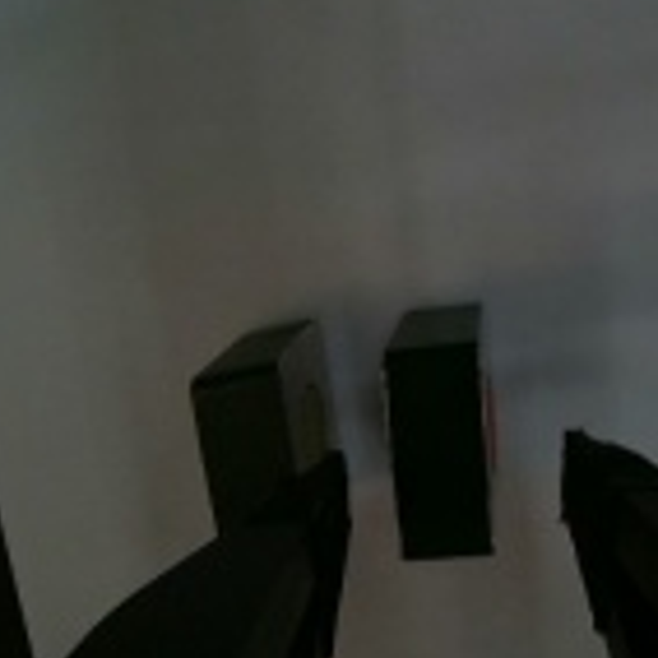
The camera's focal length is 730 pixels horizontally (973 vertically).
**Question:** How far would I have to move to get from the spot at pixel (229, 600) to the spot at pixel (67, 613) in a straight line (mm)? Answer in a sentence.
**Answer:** The segment joining the spot at pixel (229, 600) and the spot at pixel (67, 613) has a length of 136 mm.

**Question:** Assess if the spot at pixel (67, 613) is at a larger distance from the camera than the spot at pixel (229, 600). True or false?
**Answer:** true

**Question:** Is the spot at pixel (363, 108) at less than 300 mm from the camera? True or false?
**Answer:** true

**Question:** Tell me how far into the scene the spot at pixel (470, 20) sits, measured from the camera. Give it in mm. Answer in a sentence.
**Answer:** The distance from the camera to the spot at pixel (470, 20) is 157 mm.

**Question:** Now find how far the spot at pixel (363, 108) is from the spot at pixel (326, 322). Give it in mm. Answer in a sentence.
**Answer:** The spot at pixel (326, 322) and the spot at pixel (363, 108) are 38 mm apart.

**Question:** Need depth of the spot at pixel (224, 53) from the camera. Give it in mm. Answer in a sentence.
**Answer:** The image puts the spot at pixel (224, 53) at a depth of 170 mm.

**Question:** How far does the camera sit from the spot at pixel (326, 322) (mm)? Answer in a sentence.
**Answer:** The range from the camera to the spot at pixel (326, 322) is 174 mm.

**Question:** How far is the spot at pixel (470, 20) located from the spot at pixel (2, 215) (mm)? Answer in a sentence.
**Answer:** Measured point to point, the spot at pixel (470, 20) and the spot at pixel (2, 215) are 119 mm apart.

